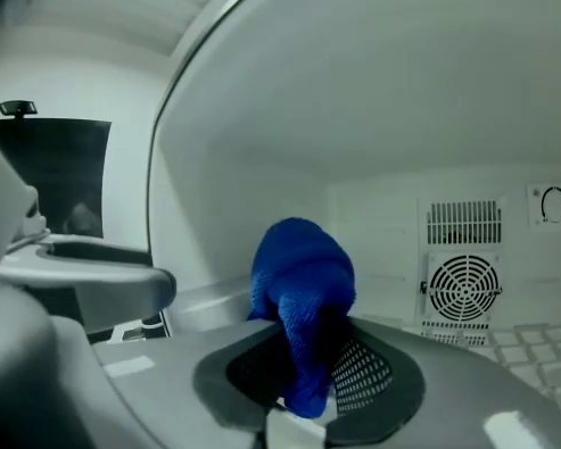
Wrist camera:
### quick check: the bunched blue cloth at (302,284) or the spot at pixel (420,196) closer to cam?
The bunched blue cloth at (302,284).

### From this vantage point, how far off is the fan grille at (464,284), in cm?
About 11.2 centimetres.

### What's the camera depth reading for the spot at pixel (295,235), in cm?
About 9.4 centimetres.

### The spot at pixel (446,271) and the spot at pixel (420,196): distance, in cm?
About 9.1 centimetres.

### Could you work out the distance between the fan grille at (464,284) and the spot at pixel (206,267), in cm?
About 24.7 centimetres.

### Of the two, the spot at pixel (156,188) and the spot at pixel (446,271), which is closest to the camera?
The spot at pixel (156,188).

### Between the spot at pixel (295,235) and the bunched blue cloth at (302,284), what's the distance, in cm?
About 2.8 centimetres.

